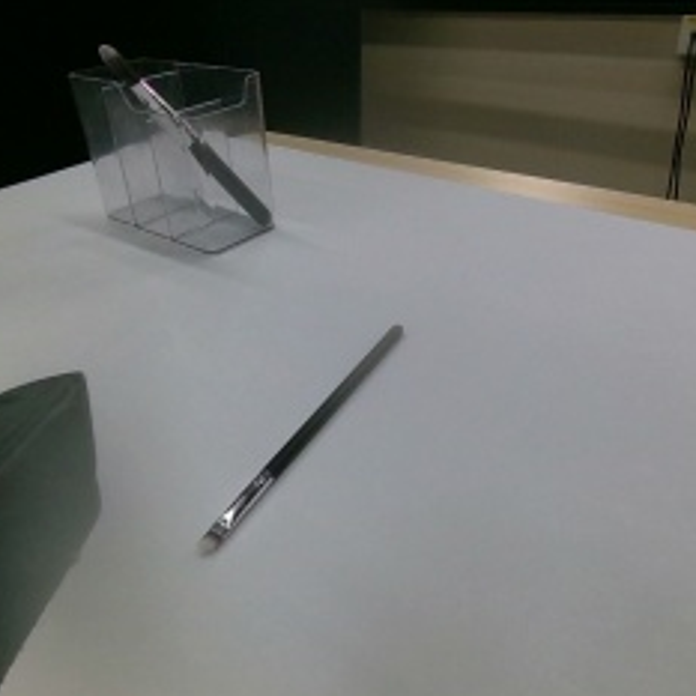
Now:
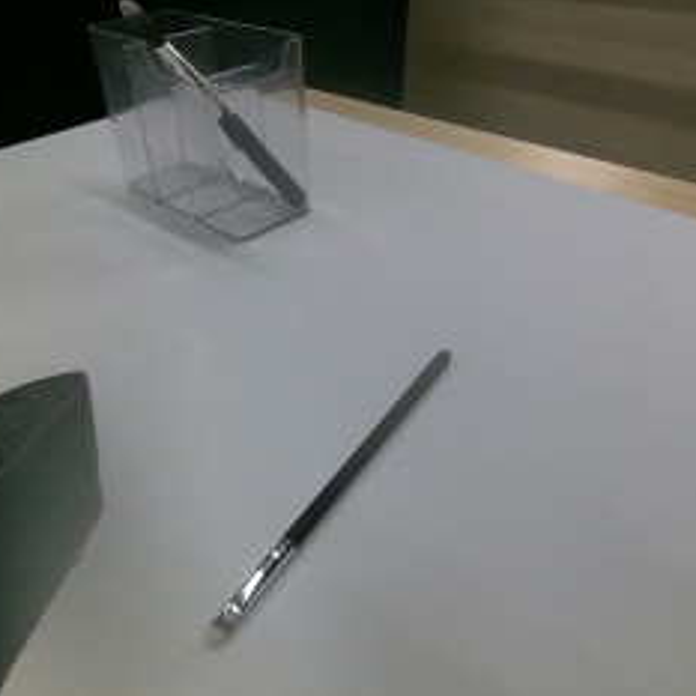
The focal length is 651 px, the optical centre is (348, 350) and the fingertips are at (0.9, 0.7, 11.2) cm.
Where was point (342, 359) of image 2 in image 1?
[307, 341]
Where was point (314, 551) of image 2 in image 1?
[289, 484]
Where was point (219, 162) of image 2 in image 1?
[193, 193]
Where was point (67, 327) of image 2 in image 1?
[57, 332]
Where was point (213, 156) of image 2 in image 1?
[187, 188]
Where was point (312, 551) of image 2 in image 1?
[287, 483]
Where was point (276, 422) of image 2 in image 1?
[251, 390]
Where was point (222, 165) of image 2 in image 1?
[195, 195]
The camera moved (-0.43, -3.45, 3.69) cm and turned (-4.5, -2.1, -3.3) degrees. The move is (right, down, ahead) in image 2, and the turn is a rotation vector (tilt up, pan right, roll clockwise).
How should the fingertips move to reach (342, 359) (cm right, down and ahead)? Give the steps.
Match in image 1: (307, 341)
Lens distortion: small
Without the rotation = (307, 341) rotated by (4.5, 2.1, 3.3) degrees = (333, 288)
Parallax in y = 288 - 359 = -71 px
Pixels from centre = 288 - 350 = -62 px
Depth = (focal length * move down - pixels from centre * move ahead) / parallax = (651 * (-3.45) - (-62) * 3.69) / (-71) = (-2245.95 - (-228.78)) / (-71) = -2017.17 / (-71) = 28.4 cm
Right of the camera = (x - centre x) * depth / focal length = (342 - 348) * 28.4 / 651 = -0.3 cm
Down from the camera = (y - centre y) * depth / focal length = (359 - 350) * 28.4 / 651 = 0.4 cm
From the fingertips = (right, down, depth) - fingertips = (-0.3, 0.4, 28.4) - (0.9, 0.7, 11.2) = (-1.2, -0.3, 17.2) cm
Between the fingers? no
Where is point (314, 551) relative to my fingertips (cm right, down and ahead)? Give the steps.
Match in image 1: (289, 484)
Lens distortion: small
Without the rotation = (289, 484) rotated by (4.5, 2.1, 3.3) degrees = (308, 428)
Parallax in y = 428 - 551 = -123 px
Pixels from centre = 428 - 350 = 78 px
Depth = (focal length * move down - pixels from centre * move ahead) / parallax = (651 * (-3.45) - 78 * 3.69) / (-123) = (-2245.95 - 287.82) / (-123) = -2533.77 / (-123) = 20.6 cm
Right of the camera = (x - centre x) * depth / focal length = (314 - 348) * 20.6 / 651 = -1.1 cm
Down from the camera = (y - centre y) * depth / focal length = (551 - 350) * 20.6 / 651 = 6.4 cm
From the fingertips = (right, down, depth) - fingertips = (-1.1, 6.4, 20.6) - (0.9, 0.7, 11.2) = (-2.0, 5.7, 9.4) cm
Between the fingers? no
